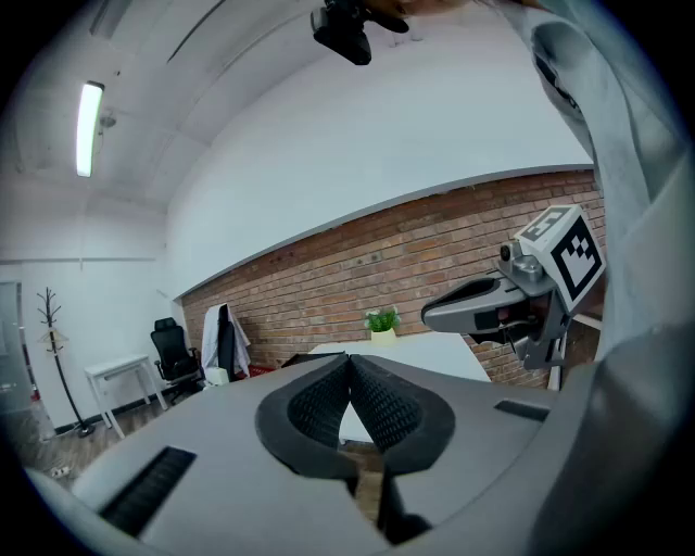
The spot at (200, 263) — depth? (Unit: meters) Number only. 1.358
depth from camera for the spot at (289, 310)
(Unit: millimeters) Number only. 1121
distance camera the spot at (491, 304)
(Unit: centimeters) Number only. 12.1
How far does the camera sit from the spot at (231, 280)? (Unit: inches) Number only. 53.8
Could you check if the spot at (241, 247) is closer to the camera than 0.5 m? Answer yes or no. No.
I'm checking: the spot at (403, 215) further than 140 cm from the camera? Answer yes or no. No.
